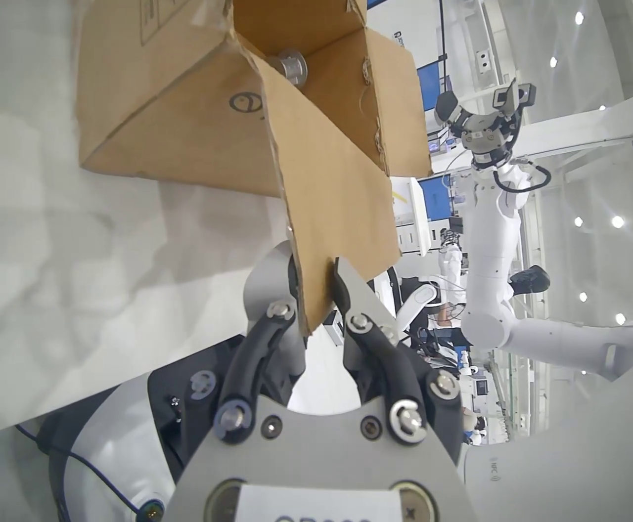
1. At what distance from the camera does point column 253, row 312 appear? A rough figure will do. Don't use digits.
Ninety-six millimetres.
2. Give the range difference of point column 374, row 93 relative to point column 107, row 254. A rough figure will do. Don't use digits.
One hundred eighty-two millimetres.
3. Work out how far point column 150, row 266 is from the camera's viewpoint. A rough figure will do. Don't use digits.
Two hundred one millimetres.
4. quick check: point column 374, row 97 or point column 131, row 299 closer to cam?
Point column 131, row 299.
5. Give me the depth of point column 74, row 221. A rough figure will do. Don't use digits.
One hundred fifty-nine millimetres.
